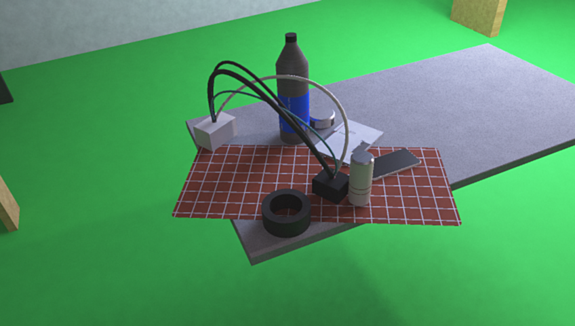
- Identify whichever of the can located at <321, 117> and point <236, 321> lies farther from the camera.
Options: the can located at <321, 117> | point <236, 321>
- point <236, 321>
- Can you tell how far the book located at <357, 140> is from the camera?
Options: 68 centimeters | 37 centimeters | 21 centimeters | 123 centimeters
- 123 centimeters
- Distance from point <72, 204> to the can located at <321, 117>?
Options: 69 centimeters | 288 centimeters | 141 centimeters | 588 centimeters
- 141 centimeters
- Quick one: depth of point <72, 204>?
Options: 451 centimeters | 989 centimeters | 206 centimeters | 94 centimeters
- 206 centimeters
- i need the depth for point <399, 171>
Options: 364 centimeters | 112 centimeters | 656 centimeters | 202 centimeters
- 112 centimeters
- From where the camera sits, does point <213, 106> lie nearer than point <224, 256>?
Options: No | Yes
- Yes
- What's the depth of the bottle located at <293, 88> in this frame?
Options: 54 centimeters | 236 centimeters | 113 centimeters | 26 centimeters
- 113 centimeters
